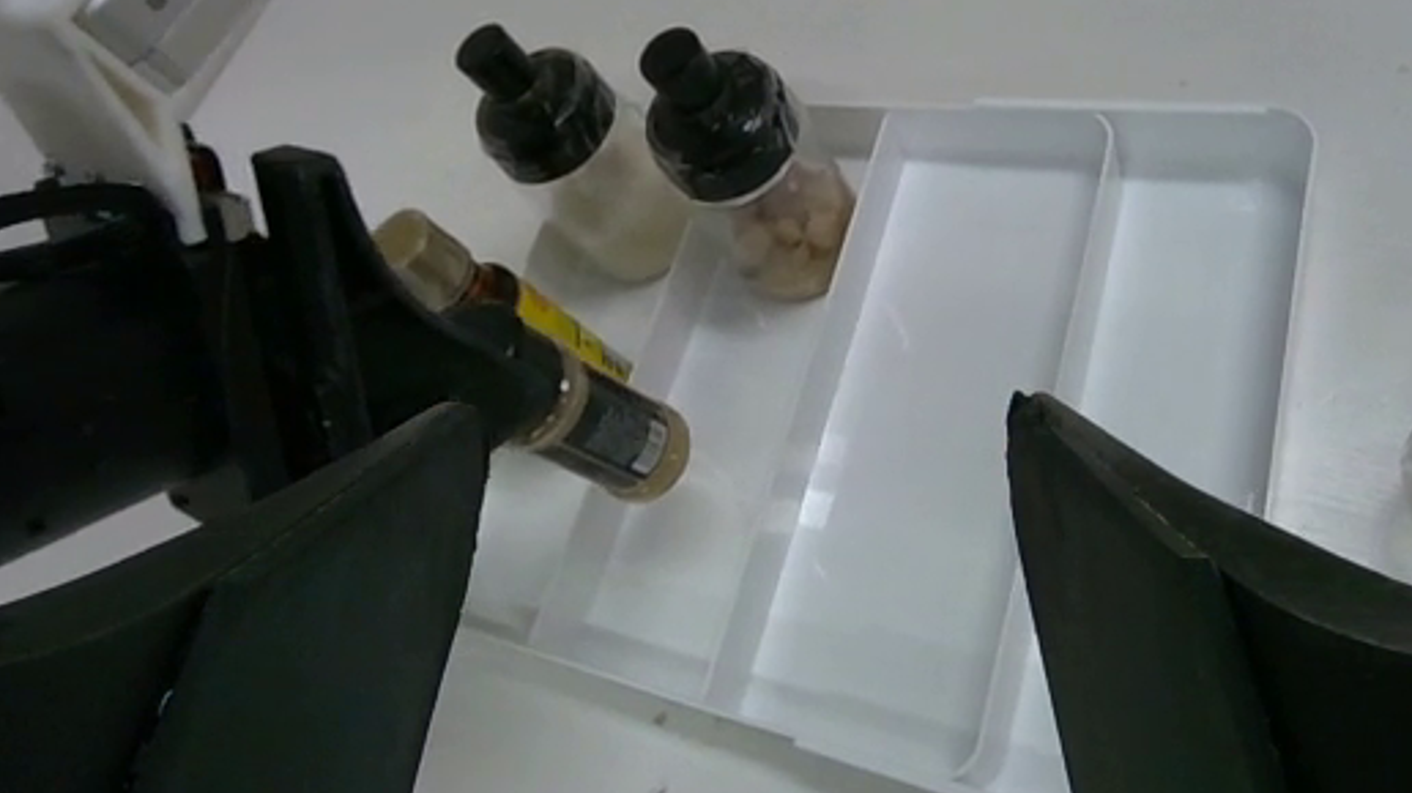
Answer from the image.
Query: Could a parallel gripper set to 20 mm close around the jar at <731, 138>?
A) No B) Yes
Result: A
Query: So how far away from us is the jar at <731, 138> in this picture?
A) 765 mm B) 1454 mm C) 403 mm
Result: C
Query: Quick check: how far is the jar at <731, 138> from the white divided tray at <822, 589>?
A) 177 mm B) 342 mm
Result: A
